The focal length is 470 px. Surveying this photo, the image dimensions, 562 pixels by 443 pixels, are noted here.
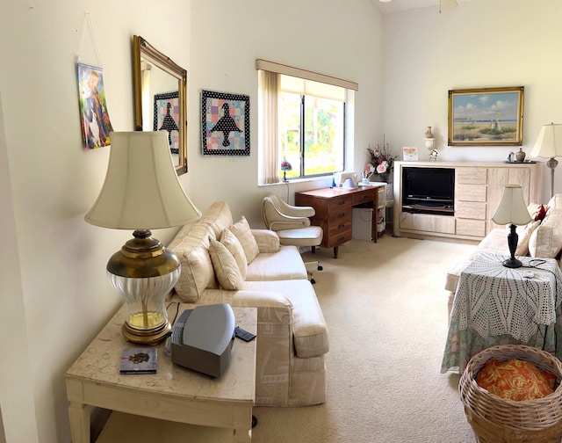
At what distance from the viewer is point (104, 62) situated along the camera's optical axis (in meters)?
2.06

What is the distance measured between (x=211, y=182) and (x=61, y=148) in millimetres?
2584

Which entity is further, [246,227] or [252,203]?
[252,203]

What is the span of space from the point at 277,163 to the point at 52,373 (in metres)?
3.84

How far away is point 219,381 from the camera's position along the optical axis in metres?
1.58

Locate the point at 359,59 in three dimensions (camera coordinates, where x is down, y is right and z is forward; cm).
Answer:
(-225, 109, 650)

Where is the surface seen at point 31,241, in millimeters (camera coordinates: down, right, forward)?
(62, -782, 1463)

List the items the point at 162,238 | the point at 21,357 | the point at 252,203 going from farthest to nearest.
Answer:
the point at 252,203 → the point at 162,238 → the point at 21,357

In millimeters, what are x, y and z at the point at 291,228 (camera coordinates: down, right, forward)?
(75, 110, 4699)

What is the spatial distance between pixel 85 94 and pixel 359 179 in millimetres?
5412

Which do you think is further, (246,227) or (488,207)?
(488,207)

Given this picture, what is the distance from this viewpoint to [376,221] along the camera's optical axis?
20.6 ft

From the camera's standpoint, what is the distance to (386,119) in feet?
23.8

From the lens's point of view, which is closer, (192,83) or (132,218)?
(132,218)

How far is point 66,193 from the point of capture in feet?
5.57

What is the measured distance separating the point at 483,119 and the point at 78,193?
236 inches

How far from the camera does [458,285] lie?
265cm

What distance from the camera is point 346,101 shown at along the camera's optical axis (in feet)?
21.5

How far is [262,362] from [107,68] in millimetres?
1612

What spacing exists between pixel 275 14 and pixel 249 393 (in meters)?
4.26

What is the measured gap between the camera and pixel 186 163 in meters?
3.68

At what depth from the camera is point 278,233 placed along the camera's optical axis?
15.3 ft

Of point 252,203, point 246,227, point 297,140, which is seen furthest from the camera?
point 297,140
